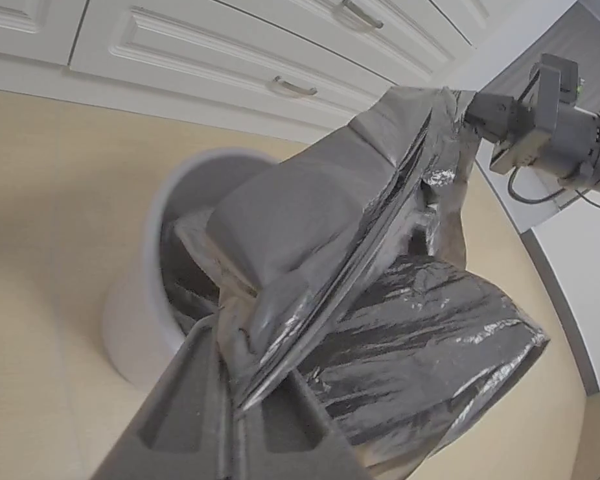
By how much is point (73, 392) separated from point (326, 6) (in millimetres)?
627

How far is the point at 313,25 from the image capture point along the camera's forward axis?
18.60 inches

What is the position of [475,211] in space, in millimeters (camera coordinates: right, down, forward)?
(877, -105, 1638)

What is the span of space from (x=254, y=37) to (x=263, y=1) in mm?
67

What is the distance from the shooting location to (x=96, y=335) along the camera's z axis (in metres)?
0.363

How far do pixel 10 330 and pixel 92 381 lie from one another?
11.0cm

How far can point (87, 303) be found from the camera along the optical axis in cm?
36.7

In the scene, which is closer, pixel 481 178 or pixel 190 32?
pixel 190 32

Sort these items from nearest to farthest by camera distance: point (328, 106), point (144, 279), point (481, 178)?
point (144, 279) < point (328, 106) < point (481, 178)

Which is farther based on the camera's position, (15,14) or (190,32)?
(190,32)

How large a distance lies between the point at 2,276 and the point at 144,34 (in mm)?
371

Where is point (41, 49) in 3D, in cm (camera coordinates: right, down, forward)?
(-34.8, -24.5, 31.8)

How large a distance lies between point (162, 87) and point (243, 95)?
15.9cm

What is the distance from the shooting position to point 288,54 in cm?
51.9

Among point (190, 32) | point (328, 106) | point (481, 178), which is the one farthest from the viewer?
point (481, 178)

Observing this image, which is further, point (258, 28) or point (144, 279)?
point (258, 28)

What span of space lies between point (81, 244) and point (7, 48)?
0.295 m

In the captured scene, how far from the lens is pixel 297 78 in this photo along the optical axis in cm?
58.6

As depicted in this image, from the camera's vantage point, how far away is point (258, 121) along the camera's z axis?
0.680 metres

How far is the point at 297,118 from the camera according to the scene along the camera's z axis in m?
0.716

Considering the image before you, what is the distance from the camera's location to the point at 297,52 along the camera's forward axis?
52.0 centimetres

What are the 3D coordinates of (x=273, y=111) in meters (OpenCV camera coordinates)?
(-0.051, -0.263, 0.660)

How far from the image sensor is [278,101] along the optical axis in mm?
636
